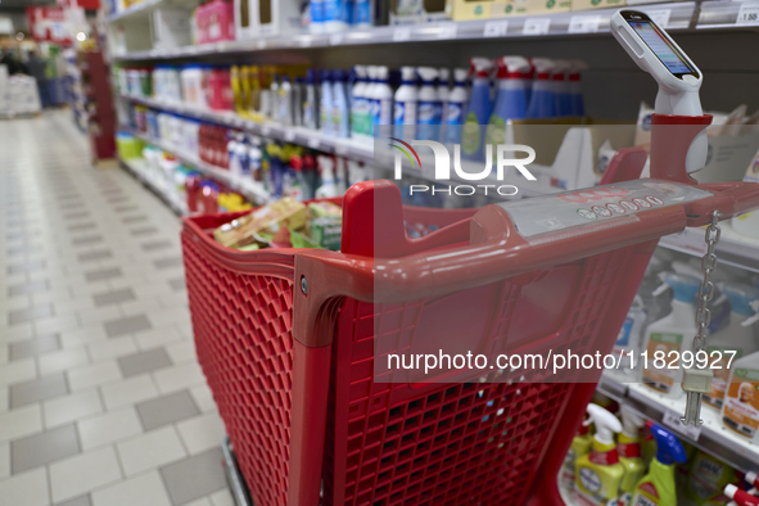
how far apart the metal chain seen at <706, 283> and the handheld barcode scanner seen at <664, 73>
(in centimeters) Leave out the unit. 23.1
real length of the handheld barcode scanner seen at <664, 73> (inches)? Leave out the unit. 7.5
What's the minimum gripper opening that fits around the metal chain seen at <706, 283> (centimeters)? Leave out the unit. 1.3
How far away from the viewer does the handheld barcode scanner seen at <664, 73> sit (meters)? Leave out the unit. 0.717
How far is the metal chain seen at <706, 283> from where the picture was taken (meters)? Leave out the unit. 0.687
